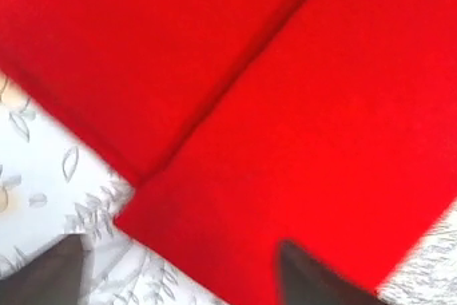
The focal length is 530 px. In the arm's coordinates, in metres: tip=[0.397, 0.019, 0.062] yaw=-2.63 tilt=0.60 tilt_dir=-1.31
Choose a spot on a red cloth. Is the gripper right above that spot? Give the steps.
Red cloth: at (297, 67)
Where the gripper would land: (157, 196)
Error right in the picture ≈ 0.051 m
Error up in the picture ≈ 0.046 m
Picture right, in the arm's axes = (cos(yaw), sin(yaw)) = (cos(-2.63), sin(-2.63)) = (-0.872, -0.490)
Picture up, in the arm's axes = (-sin(yaw), cos(yaw)) = (0.490, -0.872)
Move = error right × picture right + error up × picture up = 0.051 × (-0.872, -0.490) + 0.046 × (0.490, -0.872) = (-0.022, -0.065) m
New position = tip + move = (0.397, 0.019) + (-0.022, -0.065) = (0.375, -0.046) m
Distance to move = √((-0.022)² + (-0.065)²) = 0.069 m
Lined up (within 0.02 m)? 0.069 ≥ 0.02, so no
